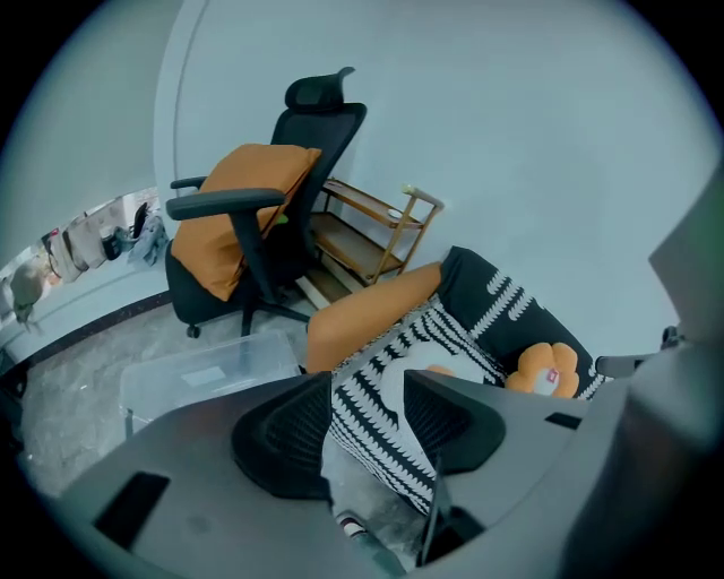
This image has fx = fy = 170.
<question>What is the depth value of the spot at x=269, y=287?
1) 76.6 cm 2) 17.8 cm 3) 28.9 cm 4) 47.1 cm</question>
<answer>4</answer>
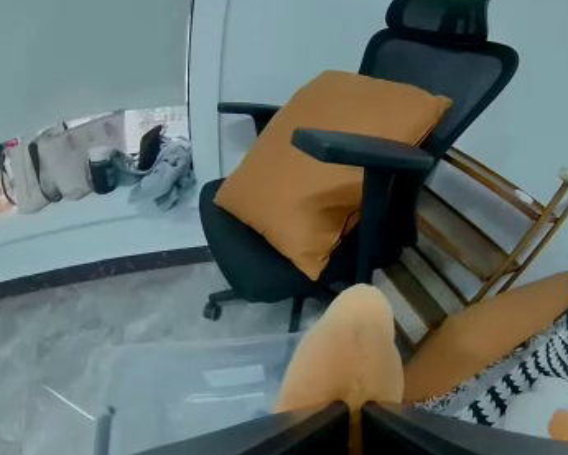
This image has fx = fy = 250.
<question>What is the depth value of the spot at x=372, y=56?
1) 293.7 cm 2) 74.1 cm 3) 117.2 cm 4) 185.6 cm</question>
<answer>2</answer>
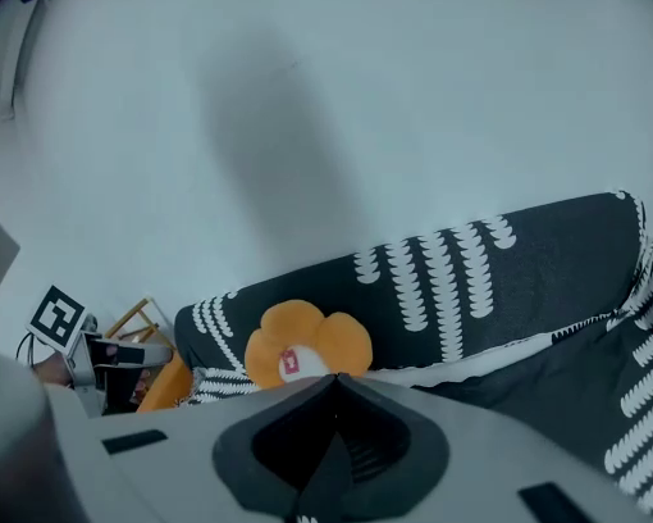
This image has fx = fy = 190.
<question>What is the depth value of the spot at x=172, y=169?
1) 38.9 cm 2) 23.0 cm</question>
<answer>1</answer>
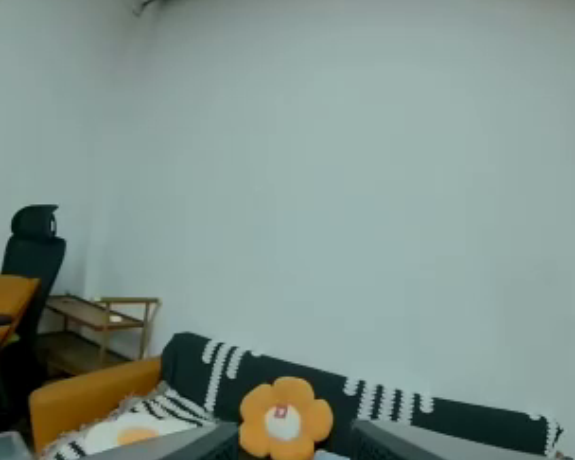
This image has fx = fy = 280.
<question>What is the depth value of the spot at x=72, y=103?
1) 60.9 cm 2) 93.0 cm 3) 142.0 cm 4) 216.9 cm</question>
<answer>3</answer>
